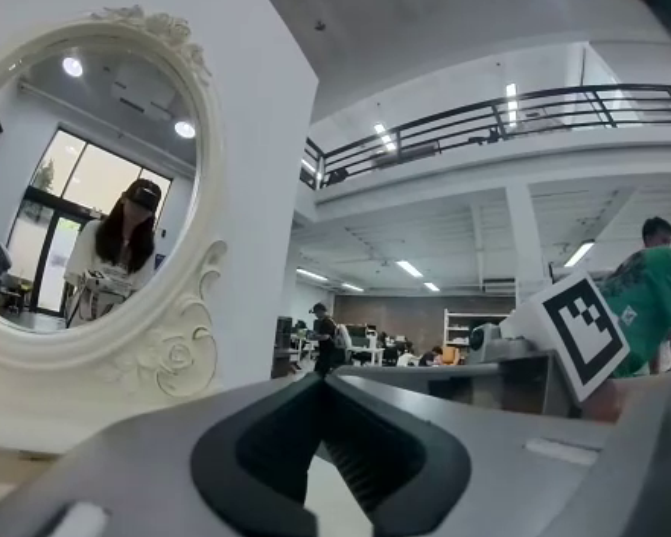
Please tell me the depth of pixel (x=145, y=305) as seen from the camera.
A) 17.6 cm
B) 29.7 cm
B
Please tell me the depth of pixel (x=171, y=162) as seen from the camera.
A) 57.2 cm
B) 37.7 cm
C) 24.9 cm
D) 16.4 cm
B
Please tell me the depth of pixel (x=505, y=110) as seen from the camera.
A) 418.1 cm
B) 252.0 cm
B
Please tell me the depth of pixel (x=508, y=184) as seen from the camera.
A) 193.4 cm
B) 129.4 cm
A
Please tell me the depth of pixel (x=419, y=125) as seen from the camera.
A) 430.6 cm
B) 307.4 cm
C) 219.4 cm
B
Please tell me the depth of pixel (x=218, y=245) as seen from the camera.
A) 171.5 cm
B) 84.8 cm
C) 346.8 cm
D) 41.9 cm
D
